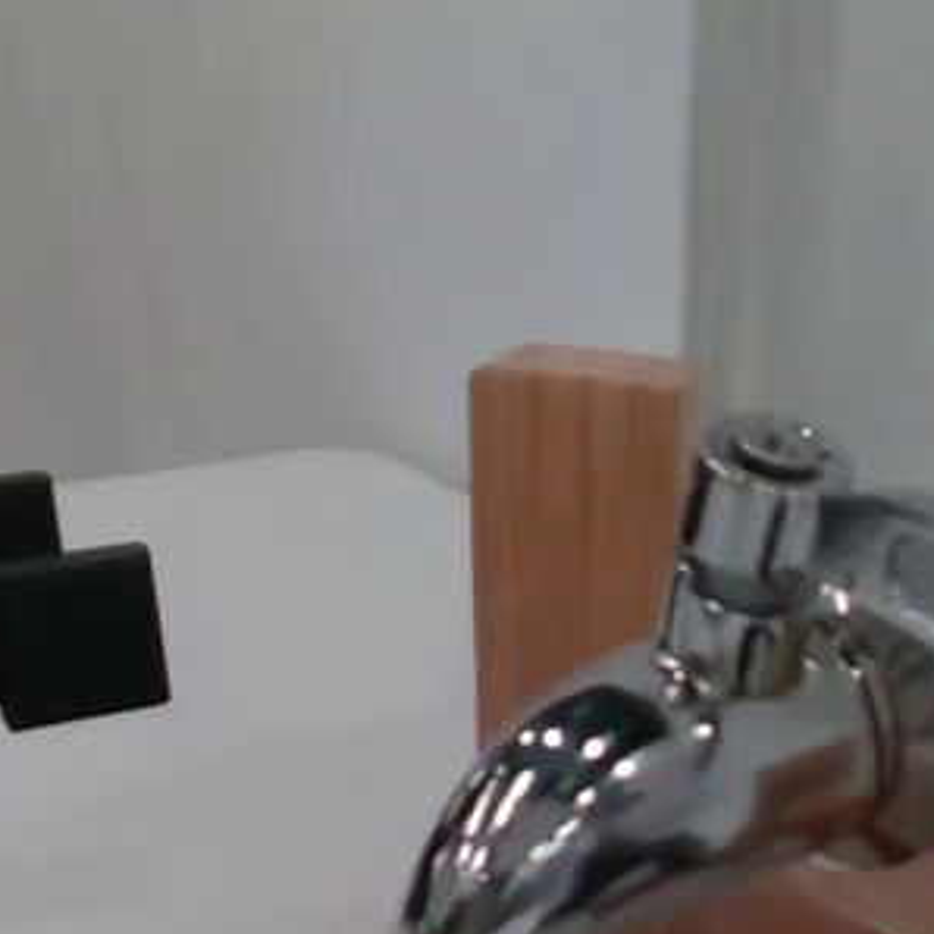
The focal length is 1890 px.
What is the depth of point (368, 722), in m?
0.50
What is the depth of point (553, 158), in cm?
60.8
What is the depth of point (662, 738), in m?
0.17
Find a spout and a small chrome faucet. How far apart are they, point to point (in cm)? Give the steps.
Spout: at (644, 788), depth ~ 17.3 cm
Small chrome faucet: at (854, 675), depth ~ 18.2 cm
Difference across the image ~ 2.2 cm
Depth difference = 18.2 - 17.3 = 0.9 cm
Total distance = sqrt(difference across the image**2 + depth difference**2) = sqrt(2.2**2 + 0.9**2) = 2.4 cm
